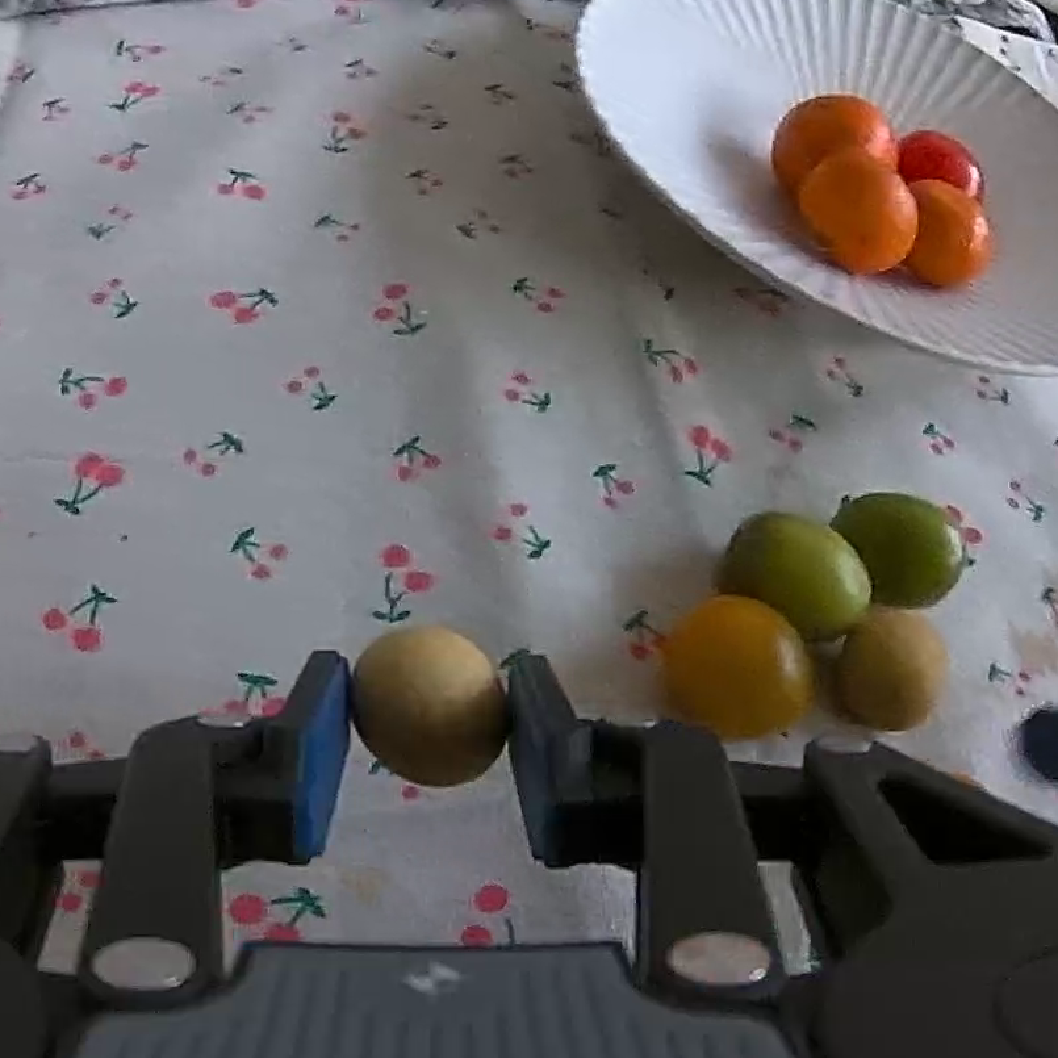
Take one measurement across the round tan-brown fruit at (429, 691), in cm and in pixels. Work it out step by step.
Physical size ≈ 2.4 cm
Opposite edges: (429, 626), (429, 786)
Size in pixels = 786 − 626 = 160 px
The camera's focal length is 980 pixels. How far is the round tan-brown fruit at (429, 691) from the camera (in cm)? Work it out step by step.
Distance = focal length × physical size / size in pixels = 980 × 2.4 / 160 = 14.7 cm
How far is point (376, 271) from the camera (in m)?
0.270
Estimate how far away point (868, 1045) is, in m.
0.049
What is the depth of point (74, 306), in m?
0.252
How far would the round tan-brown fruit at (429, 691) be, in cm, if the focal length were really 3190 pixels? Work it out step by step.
Distance = focal length × physical size / size in pixels = 3190 × 2.4 / 160 = 47.9 cm
